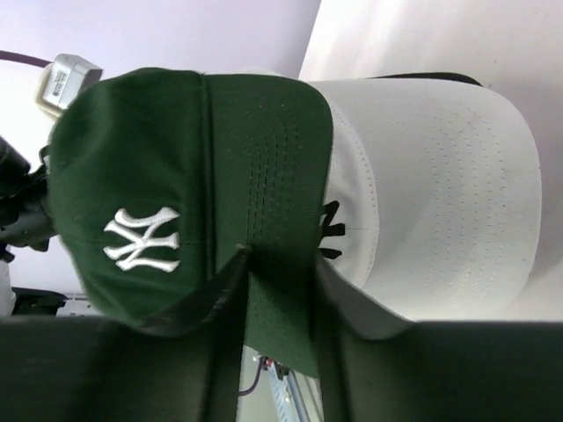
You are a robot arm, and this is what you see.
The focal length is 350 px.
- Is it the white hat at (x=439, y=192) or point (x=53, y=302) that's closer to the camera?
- Going with the white hat at (x=439, y=192).
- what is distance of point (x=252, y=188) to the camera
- Around 13.1cm.
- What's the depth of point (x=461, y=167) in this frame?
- It's roughly 17.9cm from the lens.
